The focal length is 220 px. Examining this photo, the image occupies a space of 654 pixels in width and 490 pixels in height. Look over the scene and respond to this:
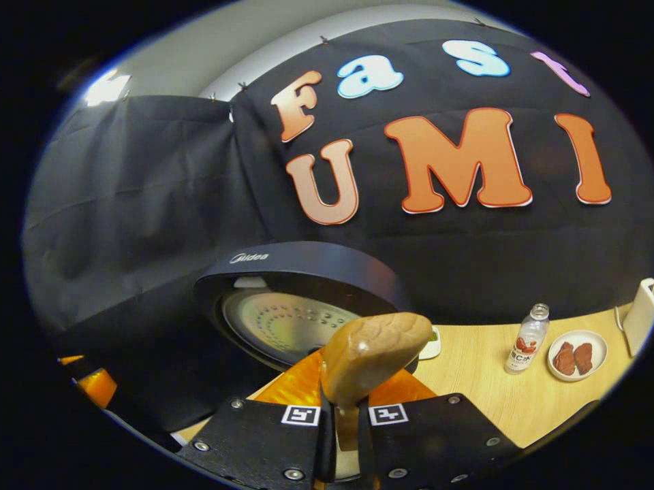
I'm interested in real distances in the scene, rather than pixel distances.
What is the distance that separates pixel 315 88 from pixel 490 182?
66.8 centimetres

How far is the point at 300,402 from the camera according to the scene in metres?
0.07

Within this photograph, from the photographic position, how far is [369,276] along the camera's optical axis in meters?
0.13

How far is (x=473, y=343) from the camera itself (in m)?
0.44

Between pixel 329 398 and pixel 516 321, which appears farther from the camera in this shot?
pixel 516 321

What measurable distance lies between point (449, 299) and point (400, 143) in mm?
543

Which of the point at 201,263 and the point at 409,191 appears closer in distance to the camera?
the point at 409,191

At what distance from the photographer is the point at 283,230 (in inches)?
31.63

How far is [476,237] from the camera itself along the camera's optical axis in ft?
1.60

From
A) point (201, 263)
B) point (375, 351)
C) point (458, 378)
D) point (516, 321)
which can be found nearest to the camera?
point (375, 351)

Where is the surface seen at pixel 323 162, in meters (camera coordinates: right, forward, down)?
(-0.015, 0.667, -0.307)

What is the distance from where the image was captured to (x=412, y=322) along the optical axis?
7.2cm

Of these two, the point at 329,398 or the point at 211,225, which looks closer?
the point at 329,398

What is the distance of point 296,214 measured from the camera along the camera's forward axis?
31.35 inches

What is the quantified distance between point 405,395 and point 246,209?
0.90 metres

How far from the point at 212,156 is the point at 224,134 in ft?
0.48

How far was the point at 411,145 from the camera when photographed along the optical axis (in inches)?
19.76

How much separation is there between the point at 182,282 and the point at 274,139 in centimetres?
81.3

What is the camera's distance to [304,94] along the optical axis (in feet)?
1.98

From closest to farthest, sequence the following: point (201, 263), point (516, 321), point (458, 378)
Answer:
point (458, 378), point (516, 321), point (201, 263)

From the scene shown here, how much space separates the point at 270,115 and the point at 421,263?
0.85m

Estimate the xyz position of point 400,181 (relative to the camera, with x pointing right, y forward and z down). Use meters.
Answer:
(0.201, 0.558, -0.202)

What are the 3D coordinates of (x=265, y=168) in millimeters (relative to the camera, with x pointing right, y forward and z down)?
(-242, 774, -335)
